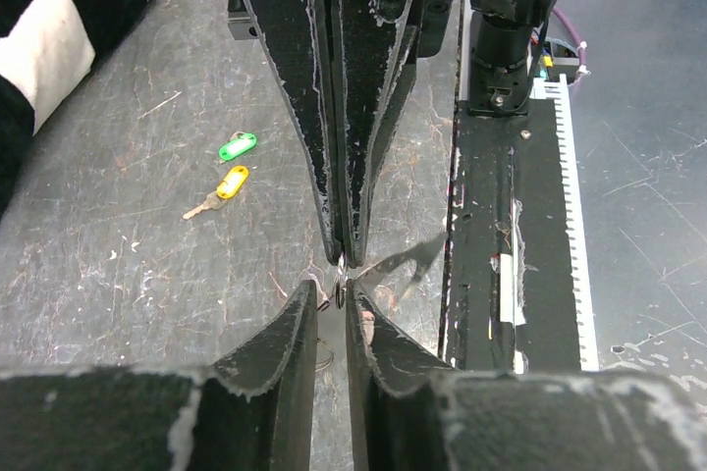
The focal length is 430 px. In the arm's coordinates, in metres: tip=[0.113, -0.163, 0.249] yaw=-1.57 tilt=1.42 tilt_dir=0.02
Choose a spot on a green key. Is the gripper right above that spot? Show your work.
Green key: at (236, 147)
Spot straight below the gripper: (368, 404)
Gap right in the picture ≈ -0.146 m
Gap up in the picture ≈ 0.296 m
Picture right, in the arm's axes = (cos(yaw), sin(yaw)) = (cos(-1.57), sin(-1.57)) = (0.001, -1.000)
Picture up, in the arm's axes = (-sin(yaw), cos(yaw)) = (1.000, 0.001)
Move = gap right × picture right + gap up × picture up = -0.146 × (0.001, -1.000) + 0.296 × (1.000, 0.001) = (0.296, 0.146) m
New position = tip + move = (0.113, -0.163) + (0.296, 0.146) = (0.409, -0.017) m
Distance to move = √(0.296² + 0.146²) = 0.330 m
Lined up (within 0.02 m)? 0.330 ≥ 0.02, so no
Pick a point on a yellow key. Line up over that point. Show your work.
Yellow key: at (225, 185)
Spot straight below the gripper: (368, 404)
Gap right in the picture ≈ -0.151 m
Gap up in the picture ≈ 0.238 m
Picture right, in the arm's axes = (cos(yaw), sin(yaw)) = (cos(-1.57), sin(-1.57)) = (0.001, -1.000)
Picture up, in the arm's axes = (-sin(yaw), cos(yaw)) = (1.000, 0.001)
Move = gap right × picture right + gap up × picture up = -0.151 × (0.001, -1.000) + 0.238 × (1.000, 0.001) = (0.238, 0.151) m
New position = tip + move = (0.113, -0.163) + (0.238, 0.151) = (0.351, -0.012) m
Distance to move = √(0.238² + 0.151²) = 0.282 m
Lined up to begin with (within 0.02 m)? 0.282 ≥ 0.02, so no
